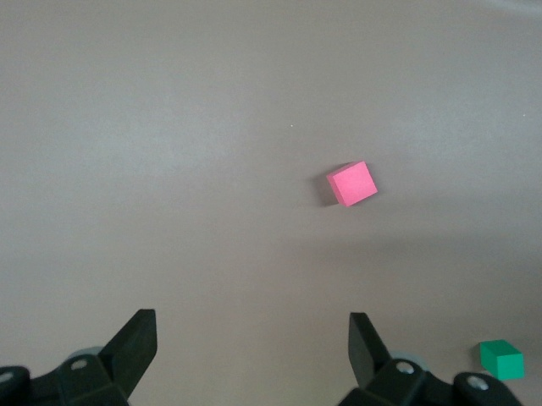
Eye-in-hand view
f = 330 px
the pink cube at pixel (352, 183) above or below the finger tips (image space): above
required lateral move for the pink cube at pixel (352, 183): right
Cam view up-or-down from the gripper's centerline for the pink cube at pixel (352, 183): up
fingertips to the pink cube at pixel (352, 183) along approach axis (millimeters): 401
